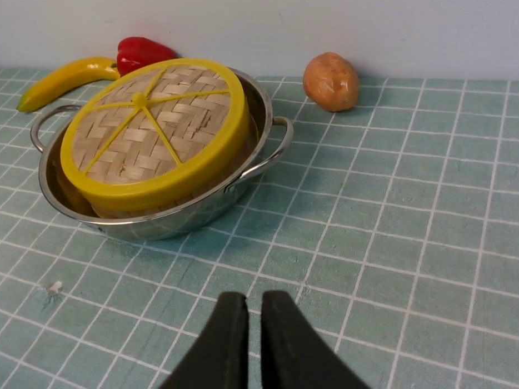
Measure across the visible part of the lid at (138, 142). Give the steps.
Physical size ≈ 21.4 cm
Edge pixels: (64, 172), (244, 100)
Size in pixels = √((244 - 64)² + (172 - 100)²) = 194 px
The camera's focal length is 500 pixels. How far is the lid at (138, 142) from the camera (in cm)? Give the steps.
Distance from the camera = focal length × physical size / size in pixels = 500 × 21.4 / 194 = 55.2 cm
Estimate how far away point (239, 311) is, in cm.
10.3
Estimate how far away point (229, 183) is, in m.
0.499
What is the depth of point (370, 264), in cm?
47.8
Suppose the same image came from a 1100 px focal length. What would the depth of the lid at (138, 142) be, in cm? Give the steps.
Distance from the camera = focal length × physical size / size in pixels = 1100 × 21.4 / 194 = 121.3 cm
